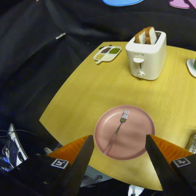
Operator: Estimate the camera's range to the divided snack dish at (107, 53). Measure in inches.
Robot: 24.8 in.
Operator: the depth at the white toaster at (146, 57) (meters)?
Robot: 0.301 m.
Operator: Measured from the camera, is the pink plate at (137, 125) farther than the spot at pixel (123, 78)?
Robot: No.
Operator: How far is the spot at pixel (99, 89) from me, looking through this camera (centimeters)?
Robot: 48.7 cm.
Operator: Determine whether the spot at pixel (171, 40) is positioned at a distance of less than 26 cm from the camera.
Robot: No.
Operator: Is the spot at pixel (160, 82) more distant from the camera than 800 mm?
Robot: No.
